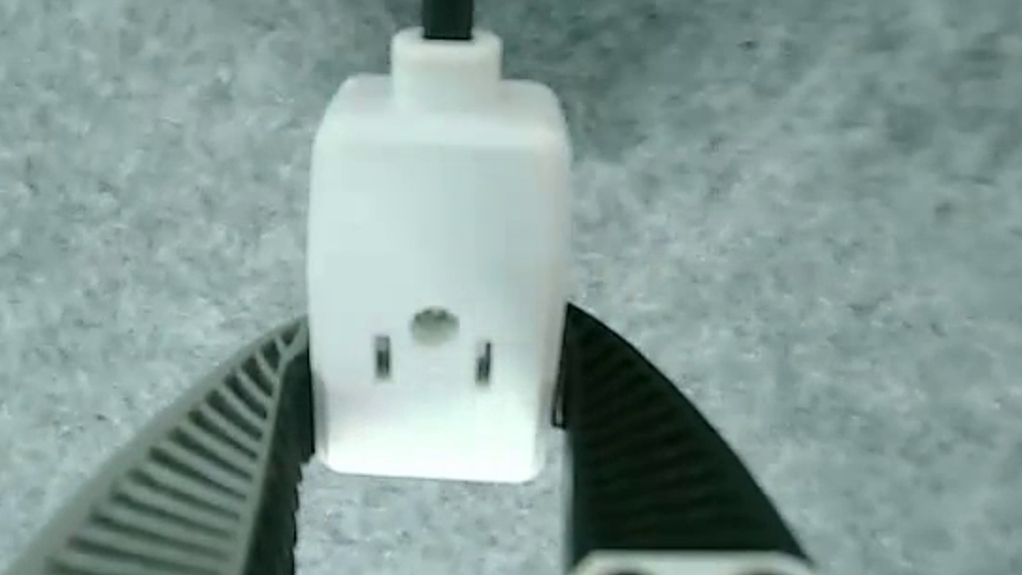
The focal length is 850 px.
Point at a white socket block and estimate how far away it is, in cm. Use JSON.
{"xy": [438, 234], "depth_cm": 10.3}
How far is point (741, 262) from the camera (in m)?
0.16
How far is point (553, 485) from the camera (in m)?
0.19
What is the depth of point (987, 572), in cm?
17.6
